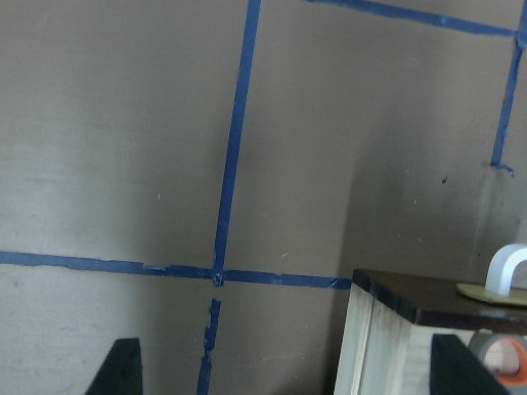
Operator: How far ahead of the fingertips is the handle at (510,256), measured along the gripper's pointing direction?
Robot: 12.1 cm
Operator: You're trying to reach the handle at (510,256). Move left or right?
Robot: Right
